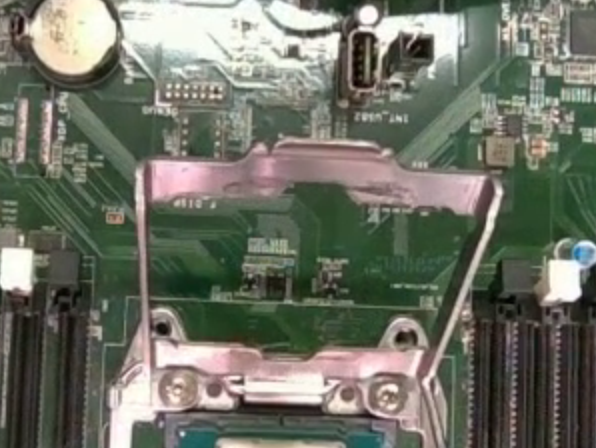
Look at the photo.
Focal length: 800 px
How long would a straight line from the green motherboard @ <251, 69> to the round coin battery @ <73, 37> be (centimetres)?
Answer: 4.1 centimetres
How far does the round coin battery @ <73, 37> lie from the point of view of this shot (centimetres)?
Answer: 17.5 centimetres
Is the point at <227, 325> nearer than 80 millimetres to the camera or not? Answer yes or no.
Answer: No
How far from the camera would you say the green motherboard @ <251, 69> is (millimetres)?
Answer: 185 millimetres
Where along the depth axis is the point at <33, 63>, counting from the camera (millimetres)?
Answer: 177 millimetres
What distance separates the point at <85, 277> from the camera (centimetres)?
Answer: 17.1 centimetres
